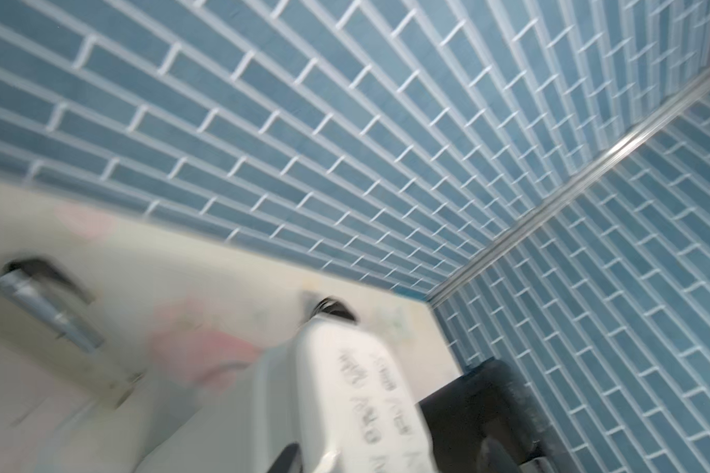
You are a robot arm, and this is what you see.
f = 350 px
The gap from the gripper tips to the white machine @ 324,396 is around 102 mm.
